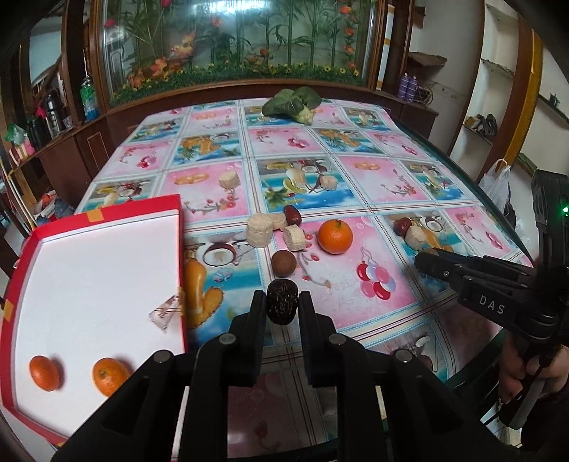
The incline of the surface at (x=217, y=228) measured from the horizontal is 0°.
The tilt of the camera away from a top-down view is 43°.
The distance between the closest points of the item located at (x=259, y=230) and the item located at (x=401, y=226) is 14.8 cm.
